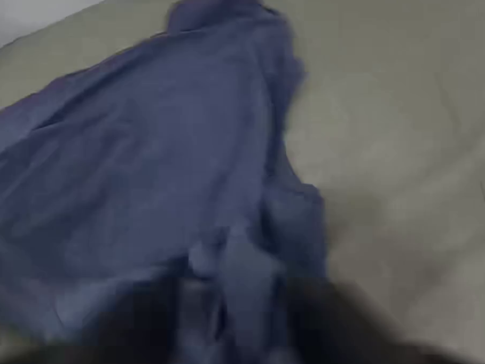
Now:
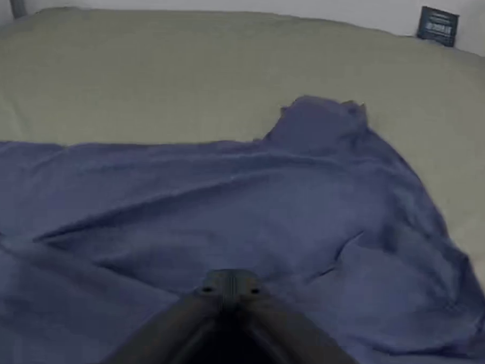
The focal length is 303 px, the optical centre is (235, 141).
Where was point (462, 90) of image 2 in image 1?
out of view
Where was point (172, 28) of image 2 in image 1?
[95, 22]
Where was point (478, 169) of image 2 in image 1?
[414, 59]
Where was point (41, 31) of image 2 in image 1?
out of view
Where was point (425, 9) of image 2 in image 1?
out of view
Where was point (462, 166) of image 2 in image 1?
[388, 63]
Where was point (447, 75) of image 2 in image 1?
out of view
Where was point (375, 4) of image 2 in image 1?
out of view
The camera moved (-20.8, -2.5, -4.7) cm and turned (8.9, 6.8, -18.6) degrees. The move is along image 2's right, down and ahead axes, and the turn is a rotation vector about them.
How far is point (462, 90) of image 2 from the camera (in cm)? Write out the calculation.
In image 1: out of view, so can't triangulate
Depth by eye: about 60.7 cm
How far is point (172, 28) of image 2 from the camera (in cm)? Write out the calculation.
In image 1: (95, 22)
Lens distortion: too large to triangulate
Depth by eye: about 84.6 cm
